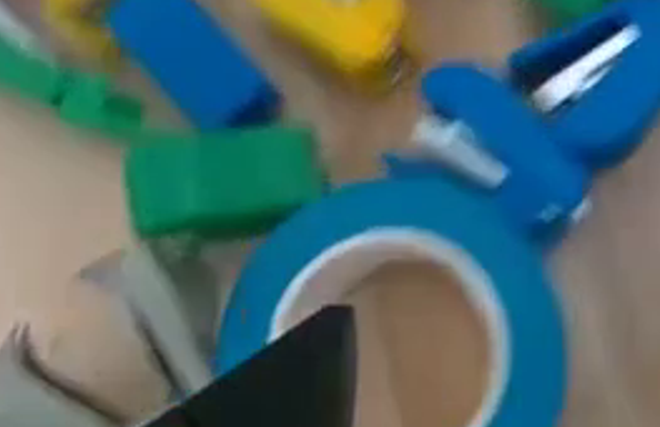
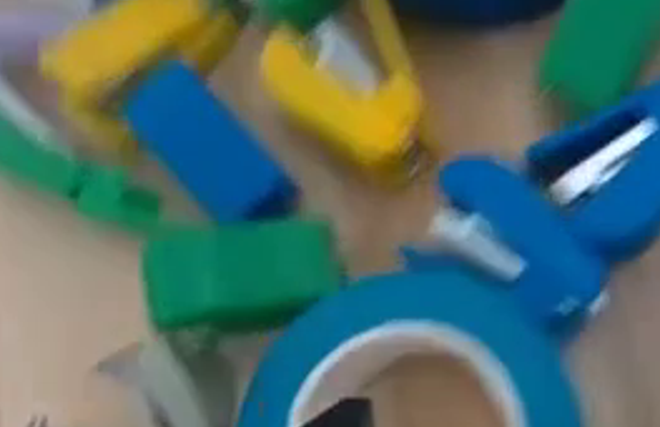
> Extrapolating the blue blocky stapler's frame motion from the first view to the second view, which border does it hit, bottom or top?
bottom
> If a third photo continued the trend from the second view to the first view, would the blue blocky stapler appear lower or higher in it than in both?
higher
